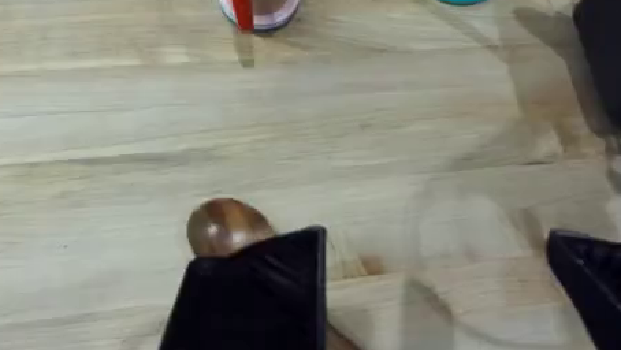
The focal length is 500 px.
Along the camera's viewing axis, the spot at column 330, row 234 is 46 centimeters out.
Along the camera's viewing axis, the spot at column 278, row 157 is 48 centimeters out.
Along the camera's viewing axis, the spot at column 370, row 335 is 43 centimeters out.
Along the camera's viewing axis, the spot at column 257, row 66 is 51 centimeters out.
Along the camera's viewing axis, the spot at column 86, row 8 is 51 centimeters out.
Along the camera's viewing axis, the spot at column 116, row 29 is 51 centimeters out.
